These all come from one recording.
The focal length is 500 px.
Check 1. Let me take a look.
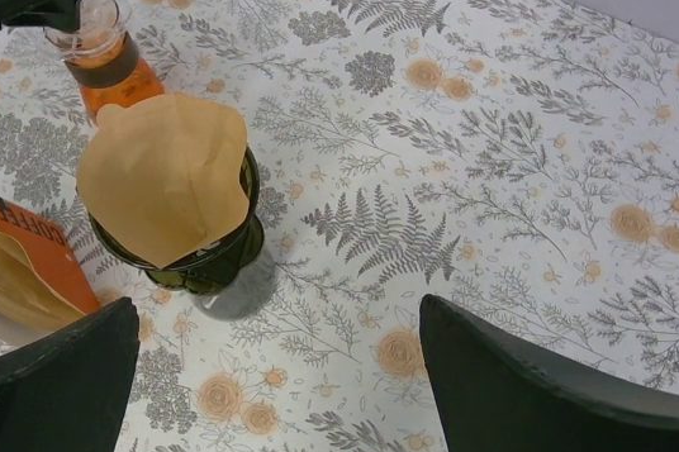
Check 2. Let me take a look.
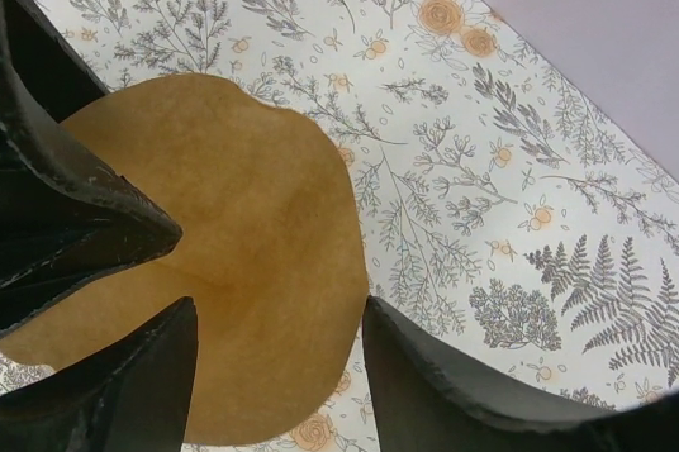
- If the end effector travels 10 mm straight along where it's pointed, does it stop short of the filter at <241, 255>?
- yes
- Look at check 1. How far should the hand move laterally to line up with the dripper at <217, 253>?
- 35 mm left
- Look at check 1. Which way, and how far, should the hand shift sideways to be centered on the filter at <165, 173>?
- 76 mm left
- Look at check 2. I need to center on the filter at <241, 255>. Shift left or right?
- left
